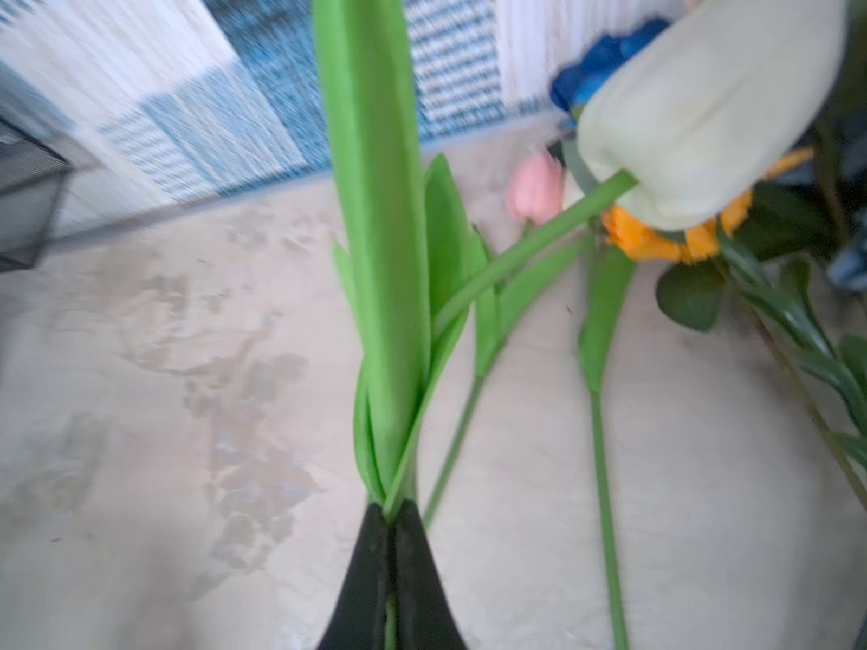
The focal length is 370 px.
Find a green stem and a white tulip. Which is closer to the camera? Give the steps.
Green stem: at (614, 590), depth ≈ 17.9 cm
White tulip: at (701, 111), depth ≈ 9.7 cm
Depths: 9.7 < 17.9
Closer: white tulip
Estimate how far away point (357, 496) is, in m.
0.240
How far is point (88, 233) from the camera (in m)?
0.520
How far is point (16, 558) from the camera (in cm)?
33.0
